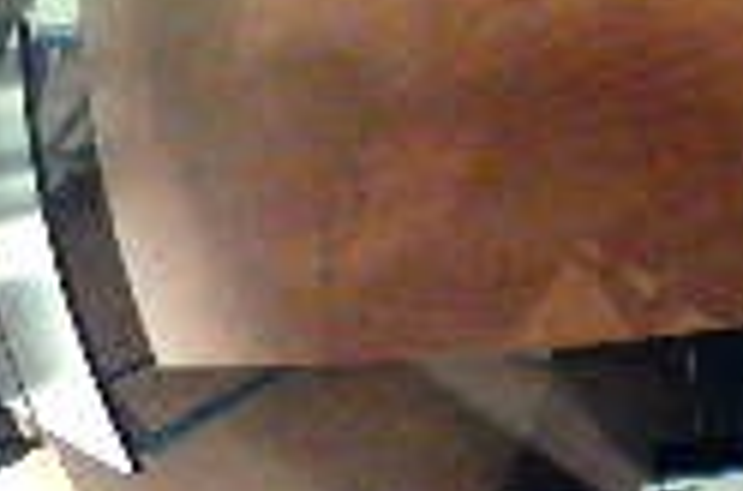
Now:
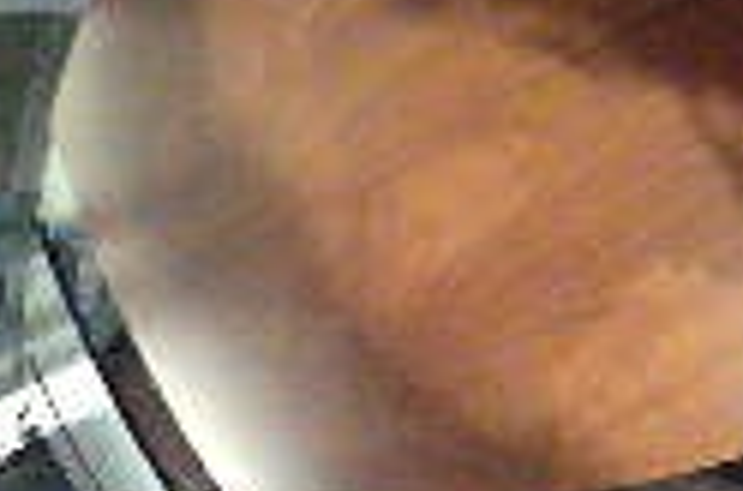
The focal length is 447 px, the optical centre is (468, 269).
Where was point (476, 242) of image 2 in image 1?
[579, 14]
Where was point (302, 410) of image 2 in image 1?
[282, 209]
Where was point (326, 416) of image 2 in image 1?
[312, 216]
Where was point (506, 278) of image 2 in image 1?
[601, 58]
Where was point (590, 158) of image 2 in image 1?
out of view
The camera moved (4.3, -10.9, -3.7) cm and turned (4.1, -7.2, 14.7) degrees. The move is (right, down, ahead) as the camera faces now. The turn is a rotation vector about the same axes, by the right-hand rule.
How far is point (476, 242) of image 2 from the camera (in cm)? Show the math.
Same point in image 1: (579, 14)
Lens distortion: too large to triangulate
Estimated depth: about 23.7 cm
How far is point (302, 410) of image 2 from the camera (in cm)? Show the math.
Same point in image 1: (282, 209)
Lens distortion: too large to triangulate
Estimated depth: about 35.2 cm
